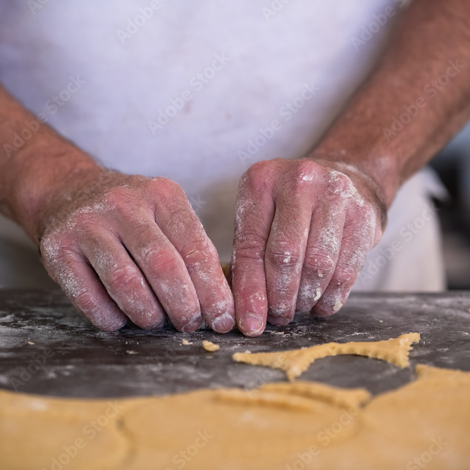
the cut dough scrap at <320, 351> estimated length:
105 millimetres
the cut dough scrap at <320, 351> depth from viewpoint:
479 millimetres
